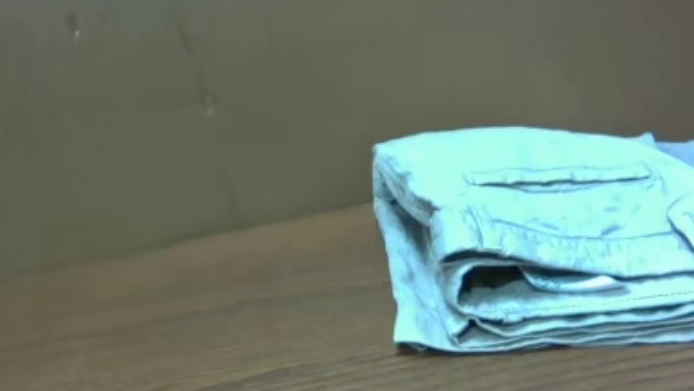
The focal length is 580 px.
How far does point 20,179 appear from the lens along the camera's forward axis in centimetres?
60.2

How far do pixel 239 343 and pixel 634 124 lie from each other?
18.42 inches

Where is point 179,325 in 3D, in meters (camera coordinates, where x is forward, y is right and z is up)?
(0.479, -0.144, -0.112)

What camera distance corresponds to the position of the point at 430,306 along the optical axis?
416 mm

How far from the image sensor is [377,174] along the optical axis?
555mm

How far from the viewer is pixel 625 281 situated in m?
0.397

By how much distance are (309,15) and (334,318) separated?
29.6cm

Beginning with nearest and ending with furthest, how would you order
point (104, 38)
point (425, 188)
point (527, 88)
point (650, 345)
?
point (650, 345) → point (425, 188) → point (104, 38) → point (527, 88)

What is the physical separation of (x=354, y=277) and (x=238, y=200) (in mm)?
195

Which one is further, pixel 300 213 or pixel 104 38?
pixel 300 213

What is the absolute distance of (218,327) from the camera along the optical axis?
1.530 ft

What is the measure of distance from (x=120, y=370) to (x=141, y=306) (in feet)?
0.314

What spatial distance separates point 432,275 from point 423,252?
3.6cm

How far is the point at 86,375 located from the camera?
0.432 metres

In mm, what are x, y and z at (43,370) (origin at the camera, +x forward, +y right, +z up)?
(450, -254, -147)

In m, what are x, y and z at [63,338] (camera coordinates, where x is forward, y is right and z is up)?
(0.494, -0.259, -0.130)

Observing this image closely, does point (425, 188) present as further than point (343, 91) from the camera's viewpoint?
No

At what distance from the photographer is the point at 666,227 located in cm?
42.8

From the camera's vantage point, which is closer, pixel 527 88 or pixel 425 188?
pixel 425 188

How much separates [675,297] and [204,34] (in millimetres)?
448

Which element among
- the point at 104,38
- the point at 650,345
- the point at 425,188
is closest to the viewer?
the point at 650,345

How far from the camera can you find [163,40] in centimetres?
56.2

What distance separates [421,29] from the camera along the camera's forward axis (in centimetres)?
58.6
